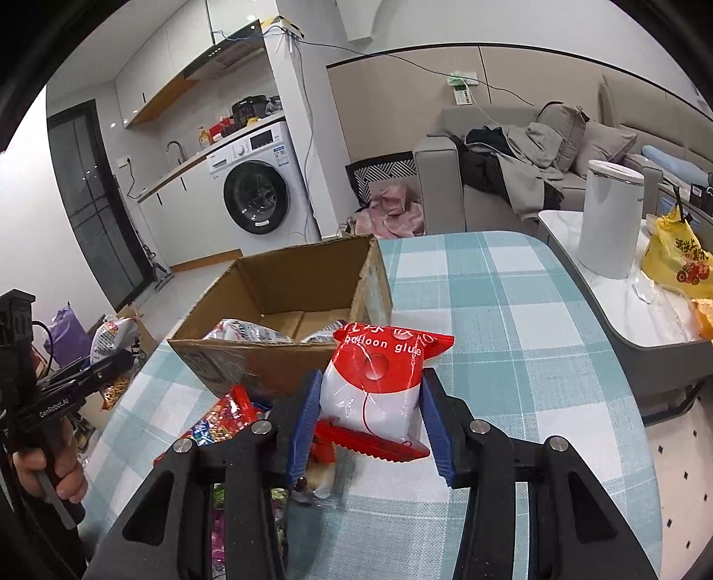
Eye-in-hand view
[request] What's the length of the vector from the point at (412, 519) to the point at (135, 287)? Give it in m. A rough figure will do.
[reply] It's about 3.24 m.
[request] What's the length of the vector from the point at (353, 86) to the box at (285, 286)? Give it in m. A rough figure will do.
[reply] About 2.46 m.
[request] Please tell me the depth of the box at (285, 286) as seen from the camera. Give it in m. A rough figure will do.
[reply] 0.37 m.
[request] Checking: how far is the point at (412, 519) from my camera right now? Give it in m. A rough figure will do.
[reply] The depth is 0.16 m.
